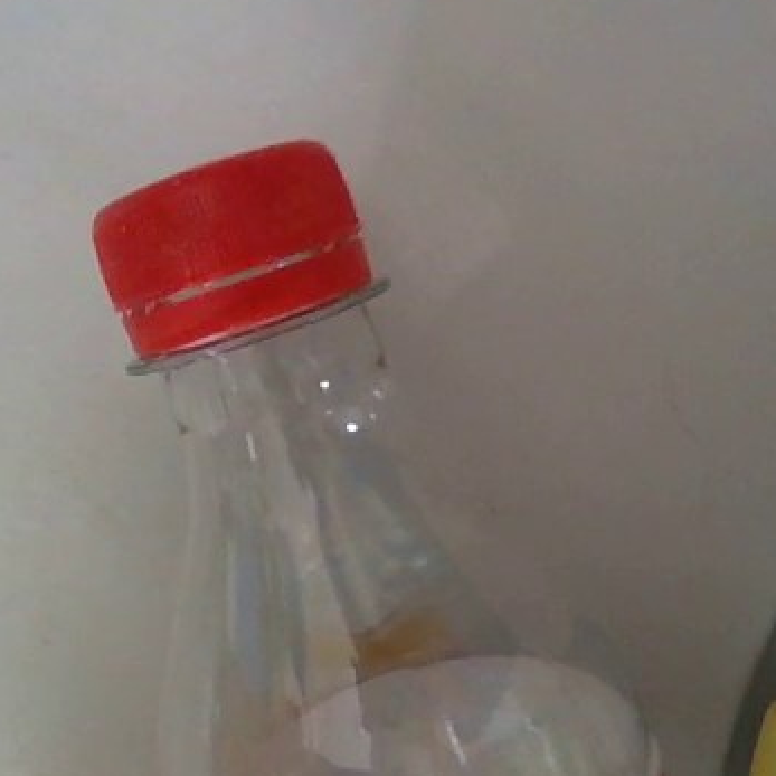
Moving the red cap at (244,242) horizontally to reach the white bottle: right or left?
right
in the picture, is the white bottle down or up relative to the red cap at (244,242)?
down
